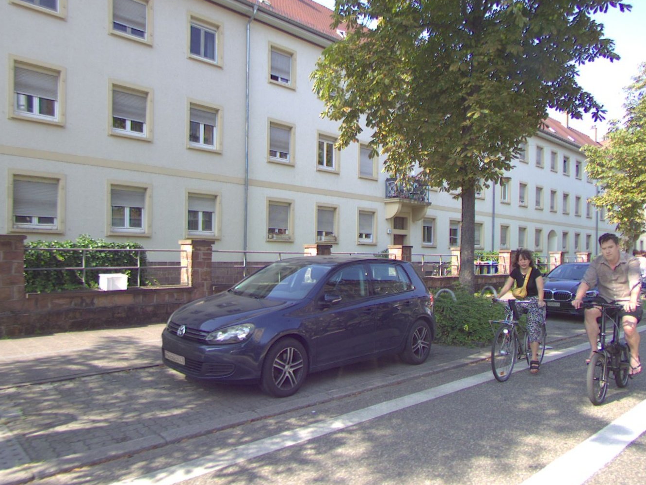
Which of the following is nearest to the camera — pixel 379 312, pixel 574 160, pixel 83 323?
pixel 379 312

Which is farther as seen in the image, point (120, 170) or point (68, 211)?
point (120, 170)

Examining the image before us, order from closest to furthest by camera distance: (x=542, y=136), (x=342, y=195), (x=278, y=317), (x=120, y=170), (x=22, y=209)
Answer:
(x=278, y=317), (x=22, y=209), (x=120, y=170), (x=342, y=195), (x=542, y=136)

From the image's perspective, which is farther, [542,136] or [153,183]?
[542,136]

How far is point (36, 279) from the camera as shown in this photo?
7.91 m

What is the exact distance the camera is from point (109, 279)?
27.3ft

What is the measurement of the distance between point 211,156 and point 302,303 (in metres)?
12.6

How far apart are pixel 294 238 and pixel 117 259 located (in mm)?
11079

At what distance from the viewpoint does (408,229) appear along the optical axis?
2545cm

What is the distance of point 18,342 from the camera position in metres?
6.63

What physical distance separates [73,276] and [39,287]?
2.77 ft

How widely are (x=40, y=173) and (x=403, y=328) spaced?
11370 mm

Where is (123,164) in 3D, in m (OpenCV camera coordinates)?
(-6.25, -2.37, 14.59)

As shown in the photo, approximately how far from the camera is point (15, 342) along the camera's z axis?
6.80 m

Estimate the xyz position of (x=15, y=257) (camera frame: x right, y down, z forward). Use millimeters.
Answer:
(-4970, 218, 7299)

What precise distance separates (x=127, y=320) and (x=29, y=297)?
1.71 meters

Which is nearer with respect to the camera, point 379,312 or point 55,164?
point 379,312

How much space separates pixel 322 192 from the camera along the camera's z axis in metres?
20.9

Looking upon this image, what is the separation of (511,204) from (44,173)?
29215 millimetres

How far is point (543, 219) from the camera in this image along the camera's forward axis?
37622 millimetres

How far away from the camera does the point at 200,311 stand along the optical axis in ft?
17.1

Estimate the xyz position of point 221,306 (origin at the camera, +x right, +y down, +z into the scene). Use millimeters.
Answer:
(-1134, 690, 5282)

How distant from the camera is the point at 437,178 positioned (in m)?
9.70
